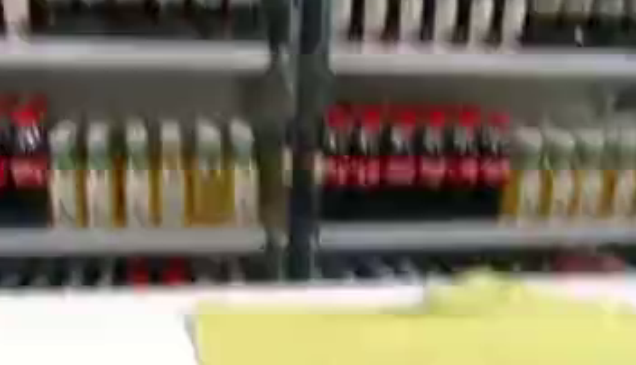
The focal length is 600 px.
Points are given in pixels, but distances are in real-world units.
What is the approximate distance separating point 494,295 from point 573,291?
0.09 metres

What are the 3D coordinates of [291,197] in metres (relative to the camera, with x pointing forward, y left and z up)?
(1.135, 0.053, -0.030)

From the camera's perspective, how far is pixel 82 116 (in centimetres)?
110.7

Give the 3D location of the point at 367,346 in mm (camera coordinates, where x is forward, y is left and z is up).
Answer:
(503, -41, -138)

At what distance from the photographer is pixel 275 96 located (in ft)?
3.69

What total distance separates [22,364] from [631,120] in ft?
4.47

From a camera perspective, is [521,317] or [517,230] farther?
[517,230]

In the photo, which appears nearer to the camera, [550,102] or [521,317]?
[521,317]

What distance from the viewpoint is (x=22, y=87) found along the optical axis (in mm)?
1066

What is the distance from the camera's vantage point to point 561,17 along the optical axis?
129.5 centimetres

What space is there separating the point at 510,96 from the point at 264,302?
0.96 m

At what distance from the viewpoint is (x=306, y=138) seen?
1120 millimetres

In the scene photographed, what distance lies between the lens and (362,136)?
1143 mm

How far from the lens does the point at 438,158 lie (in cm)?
118.7

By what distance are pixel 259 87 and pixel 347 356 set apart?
2.590 ft

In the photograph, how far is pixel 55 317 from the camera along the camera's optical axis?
49.7 centimetres

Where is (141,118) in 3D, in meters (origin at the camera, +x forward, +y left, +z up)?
(1.143, 0.344, 0.125)

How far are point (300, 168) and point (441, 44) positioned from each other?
35.8cm

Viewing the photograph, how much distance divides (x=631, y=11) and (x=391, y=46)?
1.692 ft

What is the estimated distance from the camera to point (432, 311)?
0.59 meters
